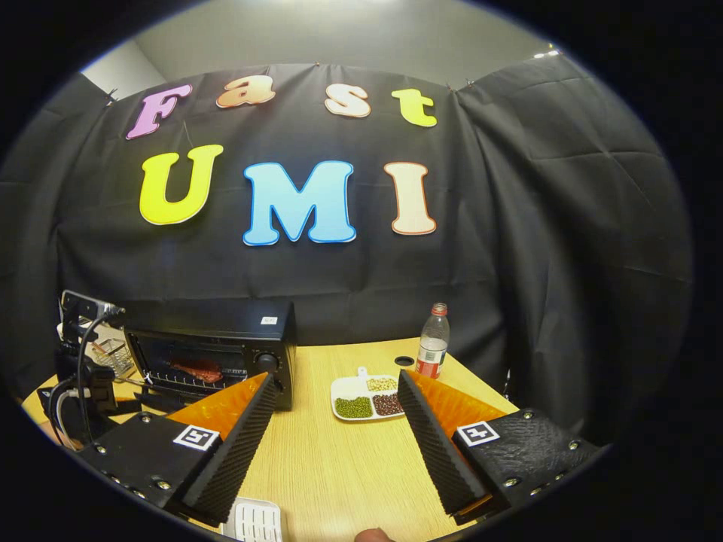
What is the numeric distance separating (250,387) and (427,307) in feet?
2.45

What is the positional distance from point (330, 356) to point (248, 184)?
62.1 centimetres

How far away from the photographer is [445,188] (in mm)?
819

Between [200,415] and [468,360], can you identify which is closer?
[200,415]

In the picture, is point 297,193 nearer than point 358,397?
No

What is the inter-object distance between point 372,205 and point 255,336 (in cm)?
57.3

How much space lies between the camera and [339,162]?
71.3cm

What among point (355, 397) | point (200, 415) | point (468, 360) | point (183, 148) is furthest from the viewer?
point (468, 360)

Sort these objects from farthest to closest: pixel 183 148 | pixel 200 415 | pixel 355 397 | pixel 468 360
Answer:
pixel 468 360, pixel 183 148, pixel 355 397, pixel 200 415

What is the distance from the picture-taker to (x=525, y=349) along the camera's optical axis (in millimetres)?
691

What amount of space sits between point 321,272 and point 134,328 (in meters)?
0.52

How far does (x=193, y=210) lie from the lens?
1.933ft

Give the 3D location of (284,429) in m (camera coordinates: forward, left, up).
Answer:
(0.312, 0.121, -0.304)

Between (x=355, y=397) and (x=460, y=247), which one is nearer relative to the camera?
(x=355, y=397)

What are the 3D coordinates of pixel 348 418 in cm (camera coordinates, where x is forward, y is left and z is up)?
(34.4, 1.4, -28.6)

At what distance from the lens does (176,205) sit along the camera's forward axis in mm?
570

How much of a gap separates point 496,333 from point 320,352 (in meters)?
0.68

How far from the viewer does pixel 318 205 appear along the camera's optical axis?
697mm

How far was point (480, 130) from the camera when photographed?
2.713ft

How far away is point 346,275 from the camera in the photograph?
72.5cm

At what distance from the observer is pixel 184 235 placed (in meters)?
0.59

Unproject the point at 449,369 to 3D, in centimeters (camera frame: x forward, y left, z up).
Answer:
(53.8, -22.8, -27.8)

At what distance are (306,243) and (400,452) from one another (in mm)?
628
